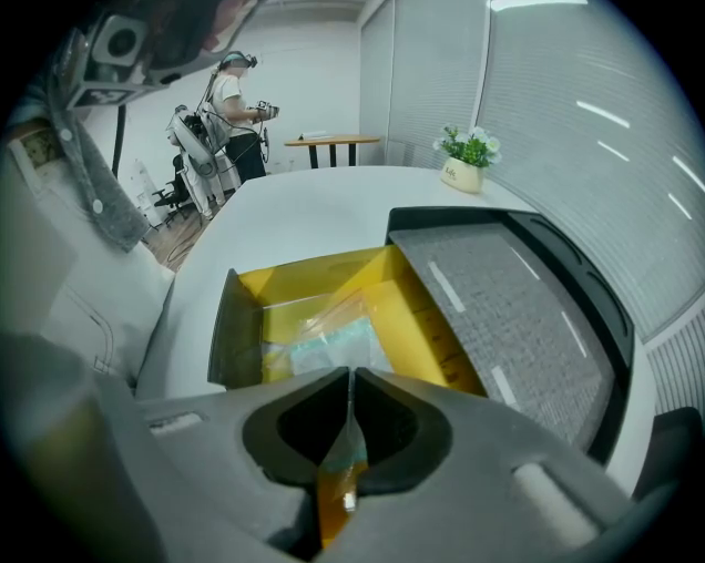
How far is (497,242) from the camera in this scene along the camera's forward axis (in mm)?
123

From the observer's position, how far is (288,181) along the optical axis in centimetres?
40.3

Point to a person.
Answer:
(233, 104)

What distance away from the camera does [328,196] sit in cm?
31.9

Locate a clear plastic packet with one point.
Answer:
[326, 348]

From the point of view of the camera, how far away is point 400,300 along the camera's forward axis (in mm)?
150

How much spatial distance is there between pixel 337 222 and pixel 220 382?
24.0cm

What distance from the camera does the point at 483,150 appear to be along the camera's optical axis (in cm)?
27.9

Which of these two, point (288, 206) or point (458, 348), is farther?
point (288, 206)

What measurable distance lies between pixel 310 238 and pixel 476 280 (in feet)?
0.648

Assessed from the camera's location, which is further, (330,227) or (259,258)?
(330,227)

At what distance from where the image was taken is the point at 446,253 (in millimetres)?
111

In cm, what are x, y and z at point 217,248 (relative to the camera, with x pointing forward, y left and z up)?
(21.8, 20.9, 5.2)

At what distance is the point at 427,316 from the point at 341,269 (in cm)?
8.5

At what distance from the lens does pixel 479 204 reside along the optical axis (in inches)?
13.36

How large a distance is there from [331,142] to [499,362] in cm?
169.6

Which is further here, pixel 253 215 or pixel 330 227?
pixel 253 215

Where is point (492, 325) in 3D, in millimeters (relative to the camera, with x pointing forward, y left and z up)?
(74, -76, -24)

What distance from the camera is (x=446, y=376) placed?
0.105 m
